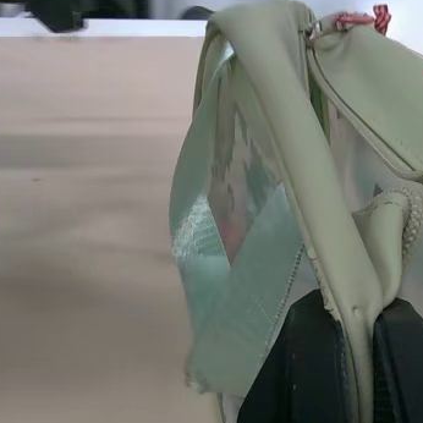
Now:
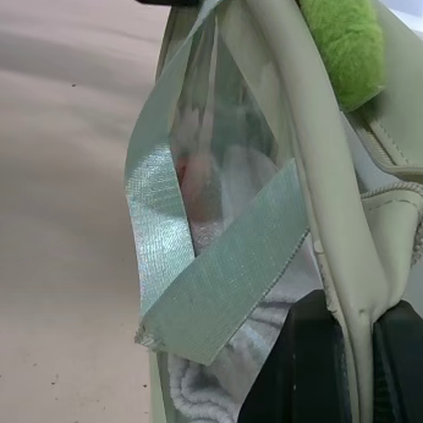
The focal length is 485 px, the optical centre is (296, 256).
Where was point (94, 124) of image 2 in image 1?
[92, 210]
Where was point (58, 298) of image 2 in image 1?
[117, 391]
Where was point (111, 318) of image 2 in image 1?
[174, 396]
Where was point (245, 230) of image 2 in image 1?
moved
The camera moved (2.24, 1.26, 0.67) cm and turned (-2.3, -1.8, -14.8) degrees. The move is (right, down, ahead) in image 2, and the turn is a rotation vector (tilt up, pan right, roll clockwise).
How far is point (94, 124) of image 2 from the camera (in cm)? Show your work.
In image 1: (92, 210)
Lens distortion: small
Without the rotation = (92, 210) rotated by (2.3, 1.8, 14.8) degrees = (129, 143)
Parallax in x = 129 - 94 = 35 px
Pixels from centre = 129 - 296 = -167 px
Depth = (focal length * move right - pixels from centre * move ahead) / parallax = (485 * 2.24 - (-167) * 0.67) / 35 = (1086.4 - (-111.89)) / 35 = 1198.29 / 35 = 34.2 cm
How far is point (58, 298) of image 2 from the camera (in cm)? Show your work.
In image 1: (117, 391)
Lens distortion: small
Without the rotation = (117, 391) rotated by (2.3, 1.8, 14.8) degrees = (110, 322)
Parallax in x = 110 - 58 = 52 px
Pixels from centre = 110 - 296 = -186 px
Depth = (focal length * move right - pixels from centre * move ahead) / parallax = (485 * 2.24 - (-186) * 0.67) / 52 = (1086.4 - (-124.62)) / 52 = 1211.02 / 52 = 23.3 cm
